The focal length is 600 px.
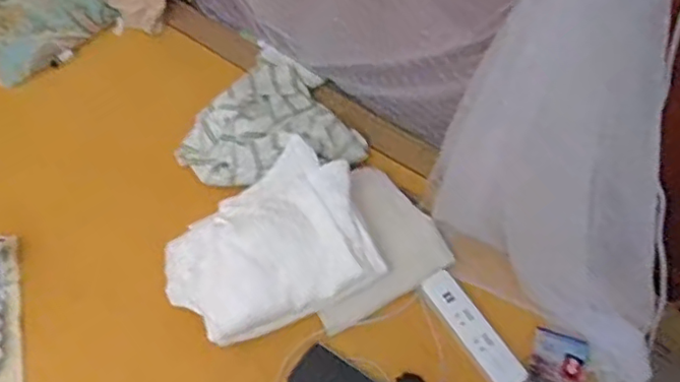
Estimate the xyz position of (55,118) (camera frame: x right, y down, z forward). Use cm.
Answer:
(-57.6, -14.7, 121.2)

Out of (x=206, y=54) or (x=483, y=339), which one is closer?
(x=483, y=339)

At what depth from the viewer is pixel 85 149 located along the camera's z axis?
1225mm

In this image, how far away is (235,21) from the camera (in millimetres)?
1099

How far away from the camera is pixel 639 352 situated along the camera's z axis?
0.799 meters

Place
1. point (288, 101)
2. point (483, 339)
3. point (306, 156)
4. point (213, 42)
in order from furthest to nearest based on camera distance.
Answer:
point (213, 42)
point (288, 101)
point (306, 156)
point (483, 339)

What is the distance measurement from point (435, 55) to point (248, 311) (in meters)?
0.415

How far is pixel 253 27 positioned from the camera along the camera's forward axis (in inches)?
42.43

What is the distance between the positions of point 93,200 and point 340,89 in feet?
1.914

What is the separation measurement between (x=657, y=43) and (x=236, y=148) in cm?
61.8

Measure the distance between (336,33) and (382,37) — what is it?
0.393ft

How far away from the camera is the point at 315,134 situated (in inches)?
37.21

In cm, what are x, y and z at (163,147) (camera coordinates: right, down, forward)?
(-35.9, -8.8, 121.7)

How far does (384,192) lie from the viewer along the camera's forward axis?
918 millimetres

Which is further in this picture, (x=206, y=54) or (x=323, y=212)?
(x=206, y=54)

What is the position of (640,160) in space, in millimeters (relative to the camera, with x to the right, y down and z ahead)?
(299, -31, 595)

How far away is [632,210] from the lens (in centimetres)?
66.3

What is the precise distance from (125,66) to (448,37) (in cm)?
76.1

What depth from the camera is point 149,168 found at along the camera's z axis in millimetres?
1229

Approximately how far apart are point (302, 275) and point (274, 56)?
42.7 centimetres

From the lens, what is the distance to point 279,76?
102.2 centimetres

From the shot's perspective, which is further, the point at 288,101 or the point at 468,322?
the point at 288,101

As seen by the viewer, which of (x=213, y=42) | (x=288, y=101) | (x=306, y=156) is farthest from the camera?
(x=213, y=42)
